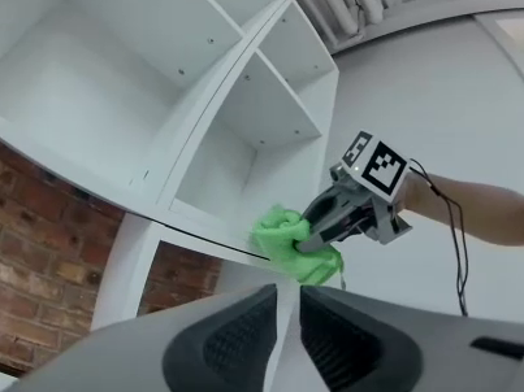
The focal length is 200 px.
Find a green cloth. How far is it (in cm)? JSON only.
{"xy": [284, 227], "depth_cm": 25.1}
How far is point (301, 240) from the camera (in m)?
0.254
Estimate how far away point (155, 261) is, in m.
0.427
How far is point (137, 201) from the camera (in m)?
0.172
